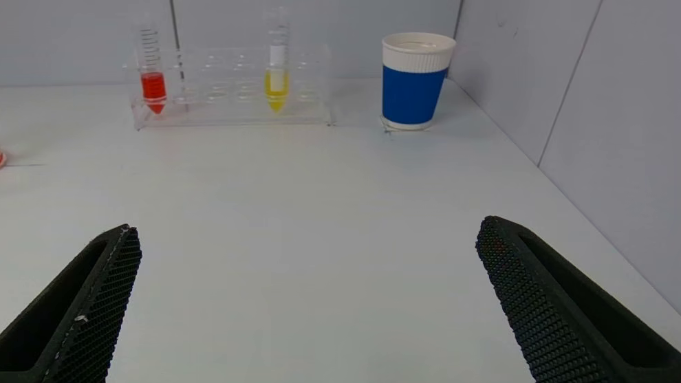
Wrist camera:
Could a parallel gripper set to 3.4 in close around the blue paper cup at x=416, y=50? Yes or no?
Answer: Yes.
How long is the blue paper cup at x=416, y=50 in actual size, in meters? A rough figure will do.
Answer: It comes to about 0.11 m.
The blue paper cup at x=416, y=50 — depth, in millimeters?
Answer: About 454 mm.
